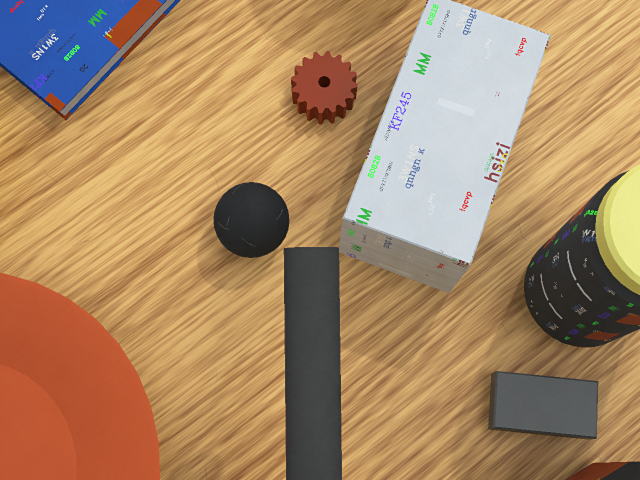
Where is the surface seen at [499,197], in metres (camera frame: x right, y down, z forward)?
(0.099, -0.023, 0.523)

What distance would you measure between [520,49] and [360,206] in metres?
0.113

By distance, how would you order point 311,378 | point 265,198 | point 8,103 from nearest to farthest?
point 311,378 < point 265,198 < point 8,103

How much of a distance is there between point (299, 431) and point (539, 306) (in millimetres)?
172

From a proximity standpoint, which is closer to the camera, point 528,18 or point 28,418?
point 28,418

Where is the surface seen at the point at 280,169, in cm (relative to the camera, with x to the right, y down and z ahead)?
(-2.2, -3.9, 52.6)

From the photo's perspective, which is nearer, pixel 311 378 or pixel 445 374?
pixel 311 378

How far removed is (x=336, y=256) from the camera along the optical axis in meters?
0.372

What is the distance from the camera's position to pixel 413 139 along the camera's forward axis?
1.492ft

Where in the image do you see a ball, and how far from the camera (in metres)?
(251, 220), 0.479 metres

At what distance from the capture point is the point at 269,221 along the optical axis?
1.580 ft

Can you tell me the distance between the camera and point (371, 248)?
480 mm

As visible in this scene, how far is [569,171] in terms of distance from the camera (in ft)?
1.730

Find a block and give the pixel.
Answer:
[543,405]

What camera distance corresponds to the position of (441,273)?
1.559ft

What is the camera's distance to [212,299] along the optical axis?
1.669 feet

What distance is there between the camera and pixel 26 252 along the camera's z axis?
514mm

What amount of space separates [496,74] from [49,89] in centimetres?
24.2
